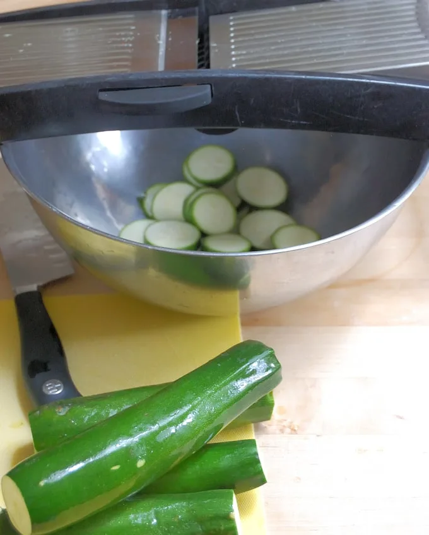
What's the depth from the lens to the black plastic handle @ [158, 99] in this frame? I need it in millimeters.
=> It's 535mm away.
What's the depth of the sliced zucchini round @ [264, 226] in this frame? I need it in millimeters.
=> It's 694mm away.
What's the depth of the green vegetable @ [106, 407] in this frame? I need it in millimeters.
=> It's 544mm away.
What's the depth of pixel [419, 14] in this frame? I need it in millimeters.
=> It's 666mm away.
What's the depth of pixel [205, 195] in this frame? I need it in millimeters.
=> It's 700mm away.
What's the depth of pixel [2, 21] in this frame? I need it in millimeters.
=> It's 732mm away.
